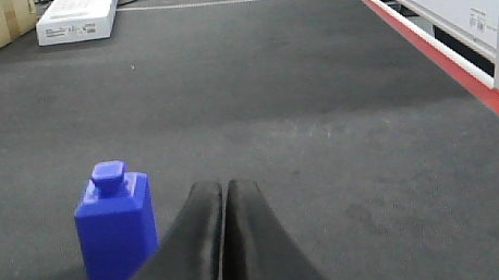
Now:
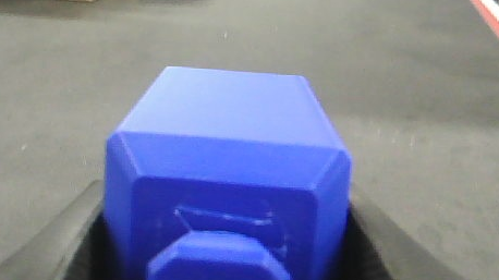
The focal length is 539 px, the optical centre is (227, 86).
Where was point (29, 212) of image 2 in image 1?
out of view
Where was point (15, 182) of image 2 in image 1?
out of view
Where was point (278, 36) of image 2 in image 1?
[186, 60]
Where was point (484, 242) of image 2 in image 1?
[412, 210]
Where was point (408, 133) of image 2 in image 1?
[324, 125]
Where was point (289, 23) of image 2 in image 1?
[196, 48]
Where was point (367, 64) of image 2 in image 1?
[277, 71]
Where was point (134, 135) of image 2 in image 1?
moved
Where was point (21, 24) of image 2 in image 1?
out of view
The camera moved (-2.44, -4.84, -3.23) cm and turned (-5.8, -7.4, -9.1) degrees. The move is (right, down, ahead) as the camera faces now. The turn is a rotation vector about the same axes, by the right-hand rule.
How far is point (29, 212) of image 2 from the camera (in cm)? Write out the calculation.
Same point in image 1: out of view, so can't triangulate
Estimated depth ≈ 49.7 cm
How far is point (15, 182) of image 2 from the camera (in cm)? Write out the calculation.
Same point in image 1: out of view, so can't triangulate
Estimated depth ≈ 53.7 cm
